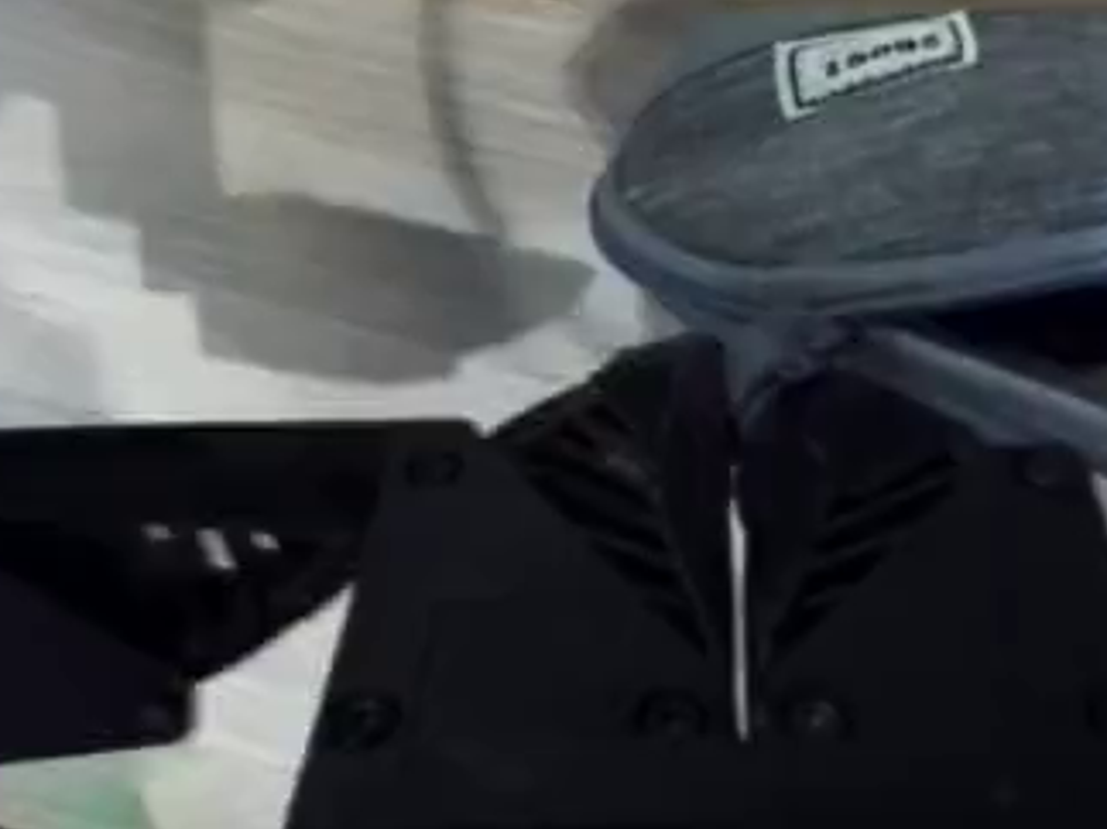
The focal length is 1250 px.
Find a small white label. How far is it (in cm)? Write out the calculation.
Position in the image: (841, 63)
Edges: (776, 83), (974, 45)
Size in pixels = √((974 - 776)² + (83 - 45)²) = 202 px
Real size ≈ 3.7 cm
Depth = focal length · real size / size in pixels = 1250 · 3.7 / 202 = 22.9 cm
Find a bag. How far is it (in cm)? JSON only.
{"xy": [889, 169], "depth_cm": 21.0}
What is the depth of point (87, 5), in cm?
28.5
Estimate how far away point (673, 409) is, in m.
0.179
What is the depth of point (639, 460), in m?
0.169
